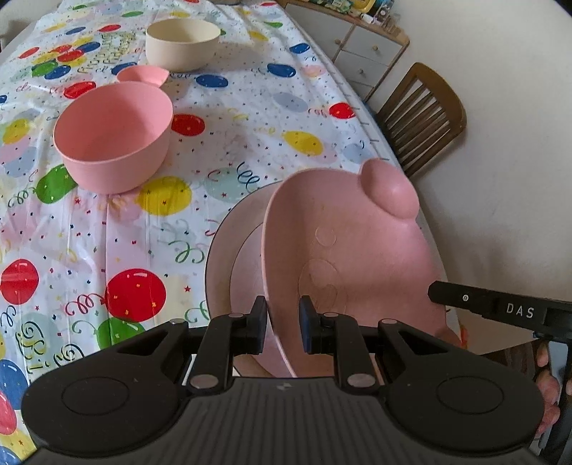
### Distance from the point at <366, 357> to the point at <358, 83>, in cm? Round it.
About 128 cm

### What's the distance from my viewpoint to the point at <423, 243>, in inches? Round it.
About 9 in

